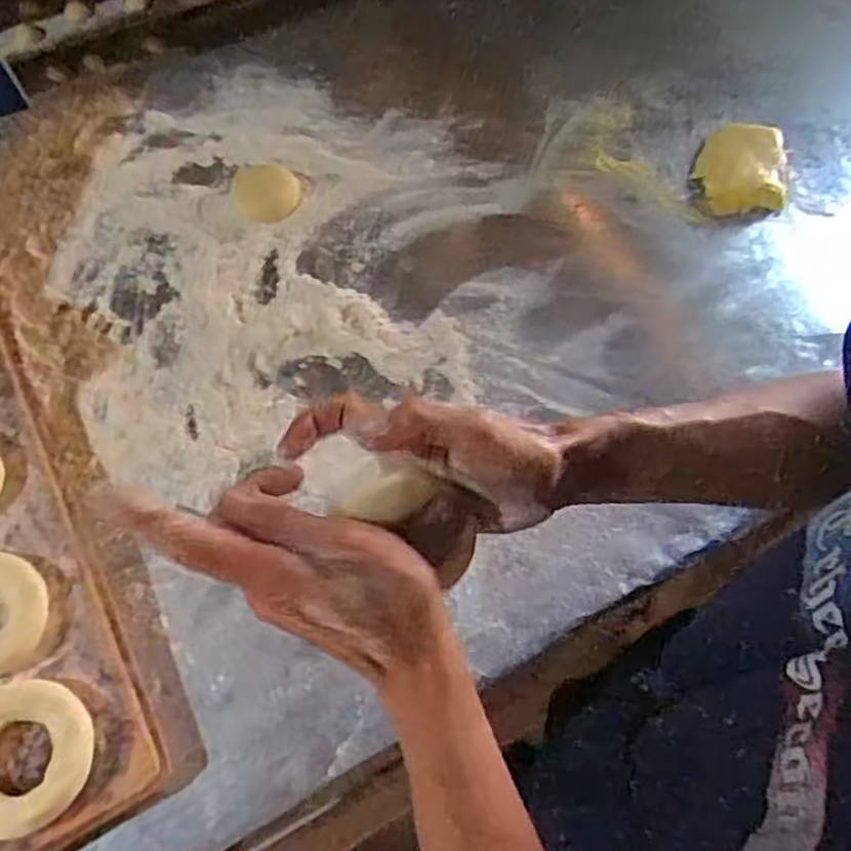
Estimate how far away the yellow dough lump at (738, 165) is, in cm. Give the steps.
Opposite edges: (689, 174), (786, 174)
Physical span ≈ 8.4 cm
Span in pixels = 786 − 689 = 97 px
Focal length ≈ 780 px
Distance = focal length × physical span ÷ span in pixels = 780 × 8.4 ÷ 97 = 67.5 cm
